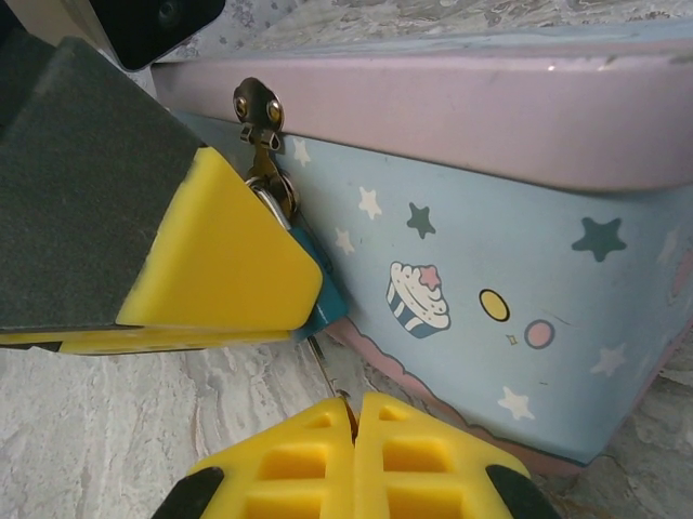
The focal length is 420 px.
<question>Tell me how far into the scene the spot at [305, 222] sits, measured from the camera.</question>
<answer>11.0 cm</answer>
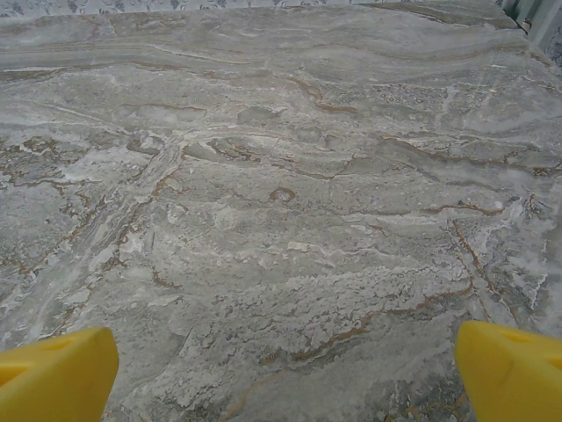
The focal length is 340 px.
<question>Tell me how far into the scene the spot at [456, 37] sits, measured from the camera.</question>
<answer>31.7 cm</answer>
